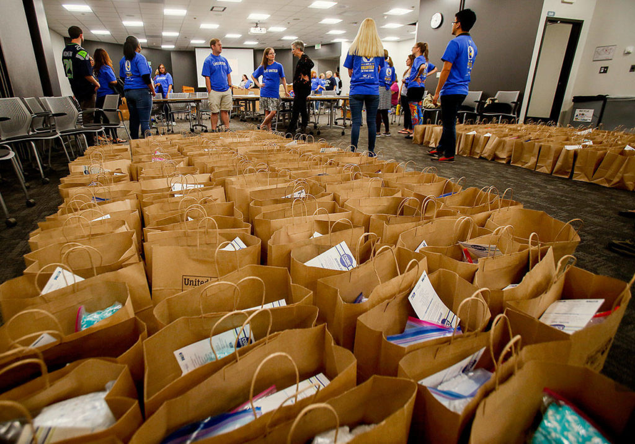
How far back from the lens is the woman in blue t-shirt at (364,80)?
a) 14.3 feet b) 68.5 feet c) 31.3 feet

a

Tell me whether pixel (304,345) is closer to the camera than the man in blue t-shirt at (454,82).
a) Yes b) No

a

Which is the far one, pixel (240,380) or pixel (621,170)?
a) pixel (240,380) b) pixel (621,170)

b

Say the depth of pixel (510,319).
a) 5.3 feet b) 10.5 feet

a

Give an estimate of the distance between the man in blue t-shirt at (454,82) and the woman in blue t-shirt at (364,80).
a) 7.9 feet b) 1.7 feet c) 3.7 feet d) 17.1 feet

c

